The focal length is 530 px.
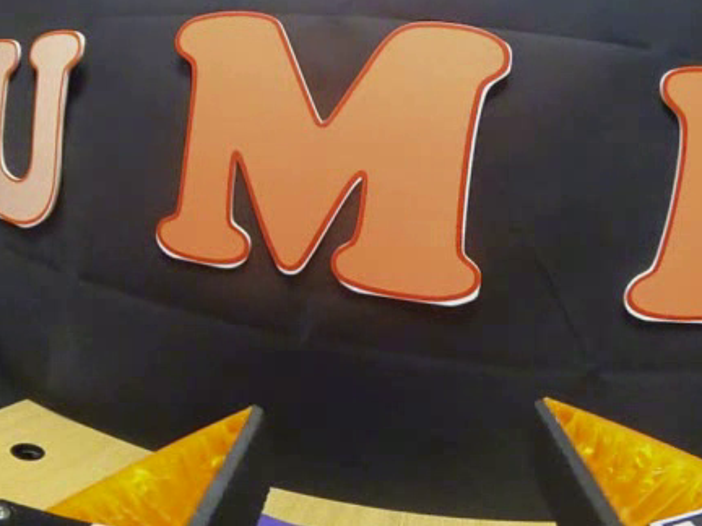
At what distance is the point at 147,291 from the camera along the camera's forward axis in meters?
0.605

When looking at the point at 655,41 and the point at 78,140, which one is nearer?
the point at 655,41

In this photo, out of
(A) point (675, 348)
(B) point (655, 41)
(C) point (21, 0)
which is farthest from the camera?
(C) point (21, 0)

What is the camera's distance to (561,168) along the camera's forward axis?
0.463m

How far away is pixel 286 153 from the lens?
504 mm

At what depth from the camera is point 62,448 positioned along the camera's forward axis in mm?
676

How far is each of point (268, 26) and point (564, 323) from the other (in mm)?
464

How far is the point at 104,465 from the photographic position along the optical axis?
0.665m

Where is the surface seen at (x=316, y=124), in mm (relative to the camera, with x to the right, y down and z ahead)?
(-35, -152, 490)

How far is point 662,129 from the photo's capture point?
43.1 centimetres

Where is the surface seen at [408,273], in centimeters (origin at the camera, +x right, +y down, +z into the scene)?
(5.7, 1.3, 51.8)

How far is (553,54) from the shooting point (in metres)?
0.434

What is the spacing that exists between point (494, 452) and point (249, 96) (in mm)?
535

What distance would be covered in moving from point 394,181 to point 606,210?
0.214m

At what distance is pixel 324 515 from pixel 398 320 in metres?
0.355

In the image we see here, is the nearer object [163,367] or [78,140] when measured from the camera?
[78,140]

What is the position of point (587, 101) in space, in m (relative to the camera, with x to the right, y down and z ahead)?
(0.227, -0.171, 0.440)

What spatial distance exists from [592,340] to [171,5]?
631 mm

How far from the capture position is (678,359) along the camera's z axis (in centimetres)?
49.5

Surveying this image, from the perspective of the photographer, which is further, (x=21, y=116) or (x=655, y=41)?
(x=21, y=116)

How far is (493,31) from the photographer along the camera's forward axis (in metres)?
0.440

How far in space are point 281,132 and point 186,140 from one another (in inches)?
4.43

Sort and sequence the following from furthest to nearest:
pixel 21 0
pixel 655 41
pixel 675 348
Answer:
1. pixel 21 0
2. pixel 675 348
3. pixel 655 41
